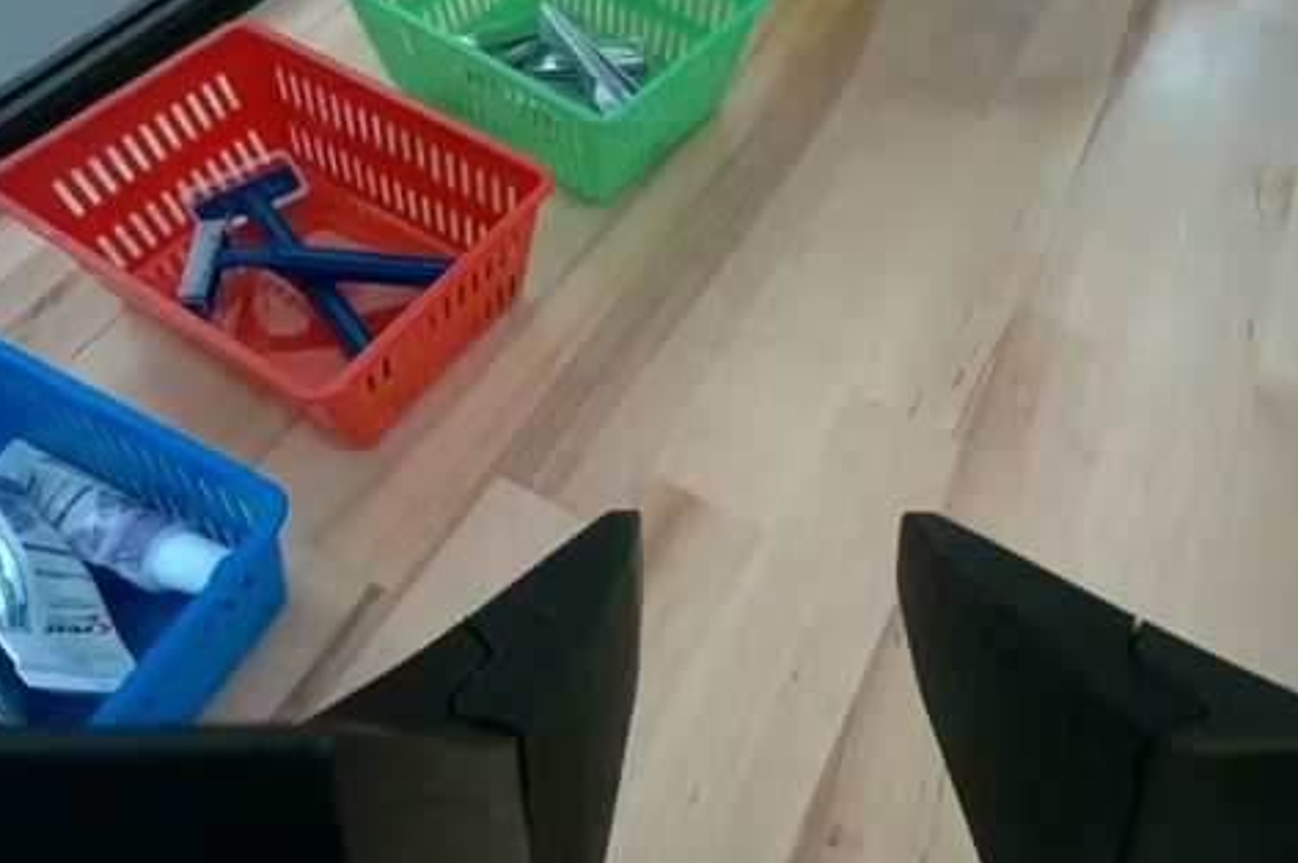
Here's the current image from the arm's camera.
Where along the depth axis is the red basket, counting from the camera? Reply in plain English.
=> Maybe 33.6 centimetres.
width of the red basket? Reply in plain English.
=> 15.3 centimetres wide.
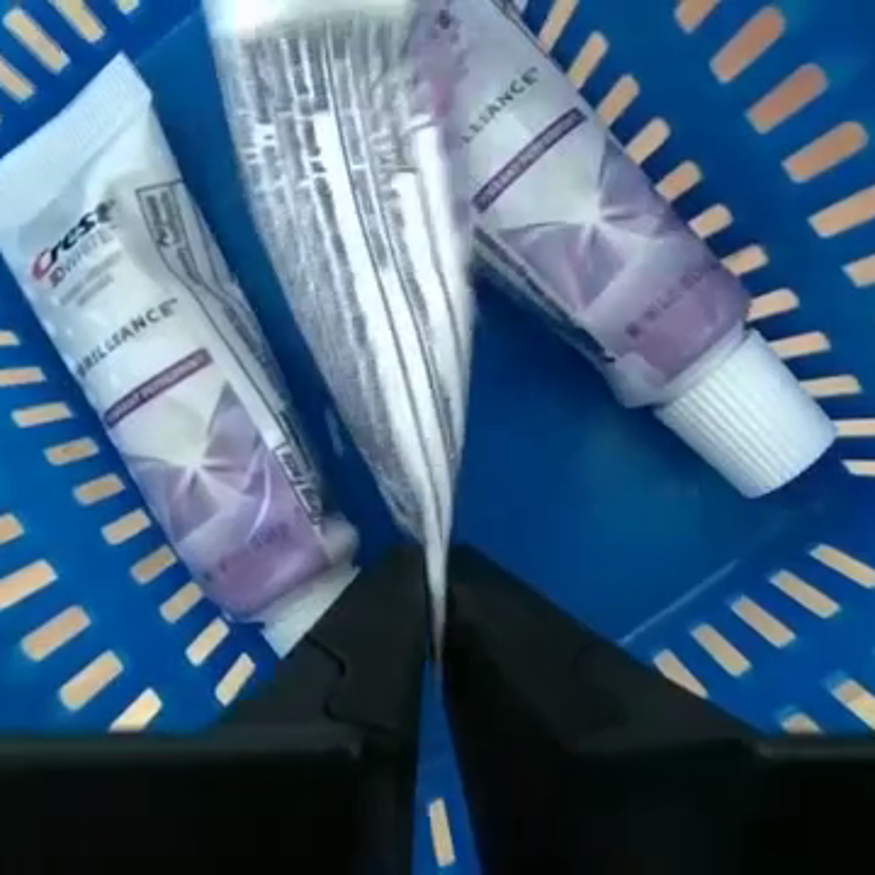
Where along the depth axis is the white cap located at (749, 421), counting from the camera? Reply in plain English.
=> Maybe 10.1 centimetres.
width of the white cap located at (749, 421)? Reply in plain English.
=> 1.5 centimetres wide.
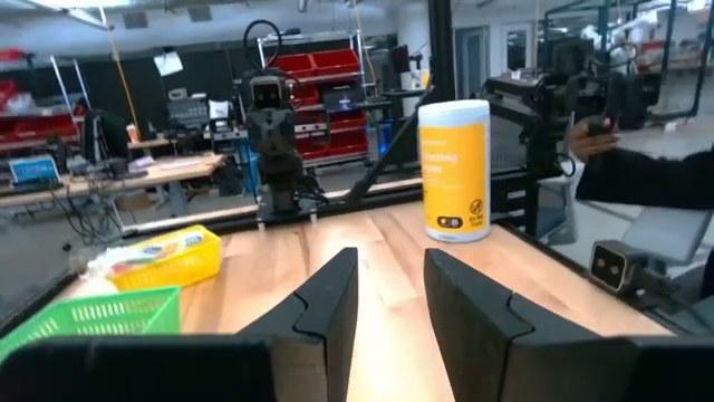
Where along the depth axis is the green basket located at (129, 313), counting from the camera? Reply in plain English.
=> Maybe 42.6 centimetres.
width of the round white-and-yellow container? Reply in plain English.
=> 9.9 centimetres wide.
